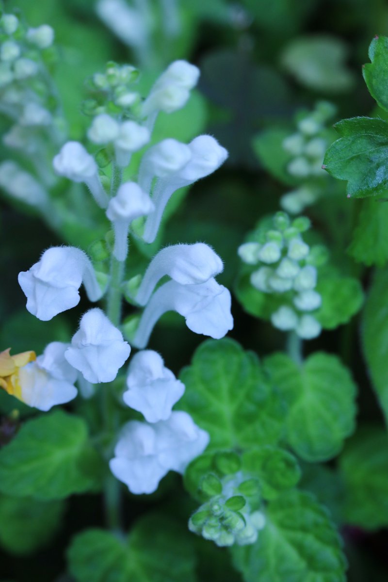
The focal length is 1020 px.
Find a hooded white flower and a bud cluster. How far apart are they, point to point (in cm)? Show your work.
Hooded white flower: pixel (185, 178), depth ≈ 19.1 cm
Bud cluster: pixel (286, 273), depth ≈ 22.0 cm
Gap across the image ≈ 2.8 cm
Depth gap = 22.0 - 19.1 = 2.9 cm
Distance = sqrt(gap across the image^2 + depth gap^2) = sqrt(2.8^2 + 2.9^2) = 4.0 cm
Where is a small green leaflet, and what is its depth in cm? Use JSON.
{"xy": [230, 396], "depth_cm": 22.9}
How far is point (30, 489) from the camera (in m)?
0.22
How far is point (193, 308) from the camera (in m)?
0.20
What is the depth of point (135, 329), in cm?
21.4
